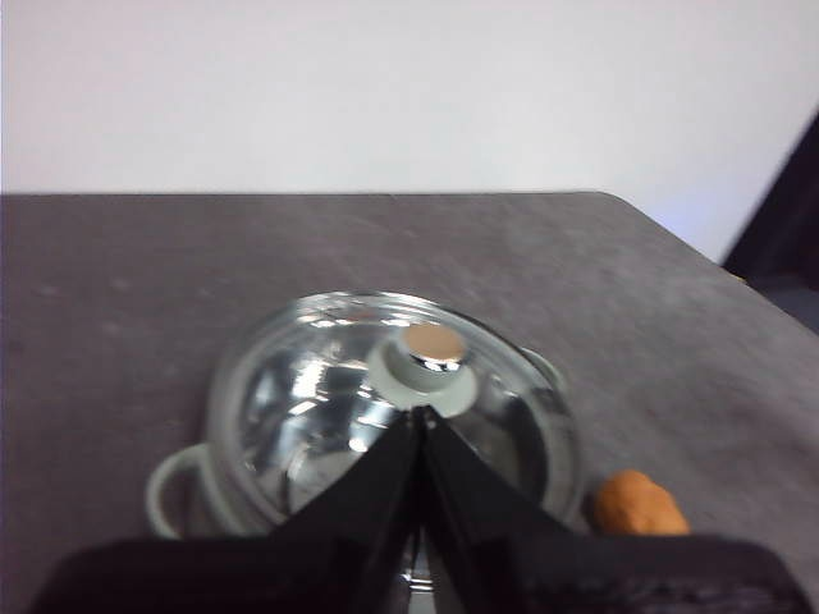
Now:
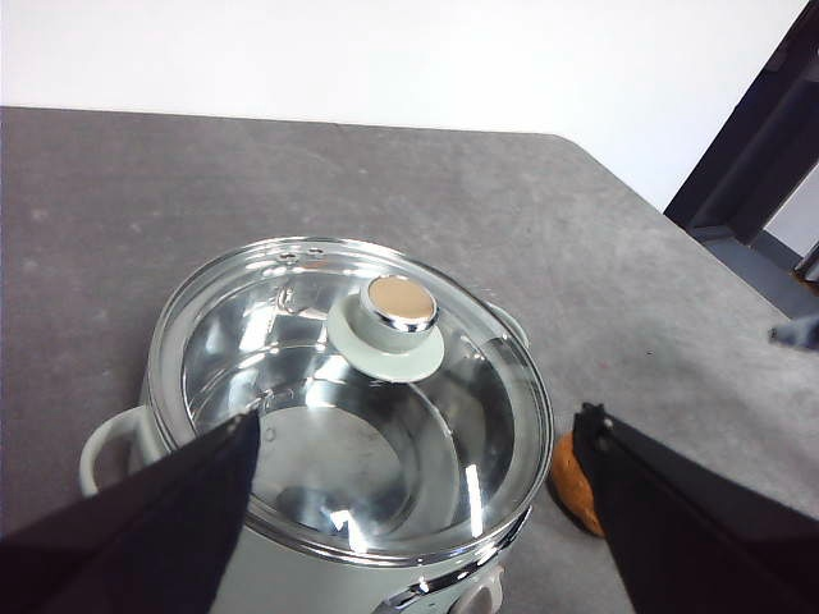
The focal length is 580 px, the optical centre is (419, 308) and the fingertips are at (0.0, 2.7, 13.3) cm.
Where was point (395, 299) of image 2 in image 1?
[426, 341]
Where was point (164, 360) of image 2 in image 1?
[222, 406]
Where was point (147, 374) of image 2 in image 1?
[207, 419]
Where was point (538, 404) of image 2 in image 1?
[570, 440]
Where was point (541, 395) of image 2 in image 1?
[573, 429]
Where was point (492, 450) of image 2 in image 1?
[524, 480]
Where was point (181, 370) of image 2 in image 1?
[237, 415]
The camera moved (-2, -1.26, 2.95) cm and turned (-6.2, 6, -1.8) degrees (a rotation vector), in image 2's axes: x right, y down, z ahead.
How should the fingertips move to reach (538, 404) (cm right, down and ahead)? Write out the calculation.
In image 1: (570, 440)
Lens distortion: small
Without the rotation = (570, 440) rotated by (6.2, -6, 1.8) degrees = (501, 377)
Shift in x = 501 - 538 = -37 px
Pixels from centre = 501 - 419 = 82 px
Depth = (focal length · move right - pixels from centre · move ahead) / shift = (580 · (-2) - 82 · 2.95) / (-37) = (-1160 - 241.9) / (-37) = -1401.9 / (-37) = 37.9 cm
Right of the camera = (x - centre x) · depth / focal length = (538 - 419) · 37.9 / 580 = 7.8 cm
Down from the camera = (y - centre y) · depth / focal length = (404 - 308) · 37.9 / 580 = 6.3 cm
From the fingertips = (right, down, depth) - fingertips = (7.8, 6.3, 37.9) - (0.0, 2.7, 13.3) = (7.8, 3.6, 24.6) cm
Would closing now pinch that exact spot? no
